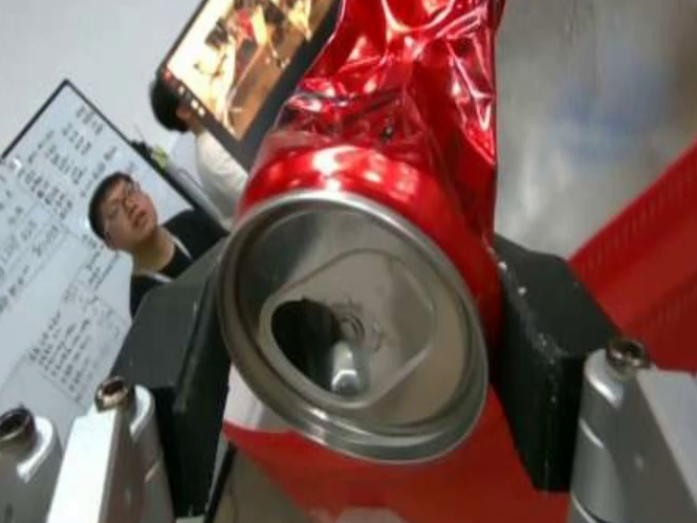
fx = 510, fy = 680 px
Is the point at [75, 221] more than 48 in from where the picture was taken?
Yes

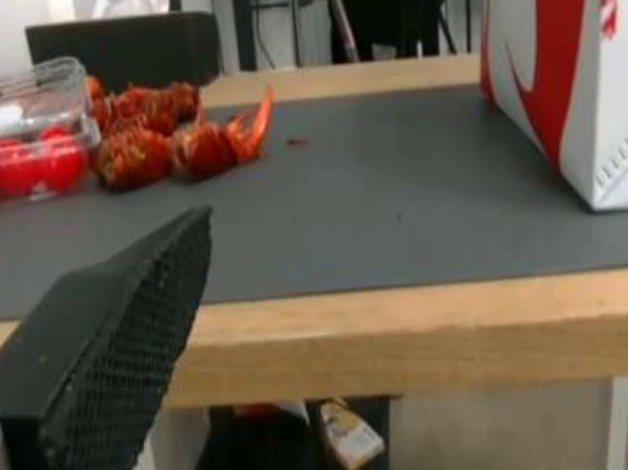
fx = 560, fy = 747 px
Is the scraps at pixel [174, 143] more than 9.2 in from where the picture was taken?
Yes

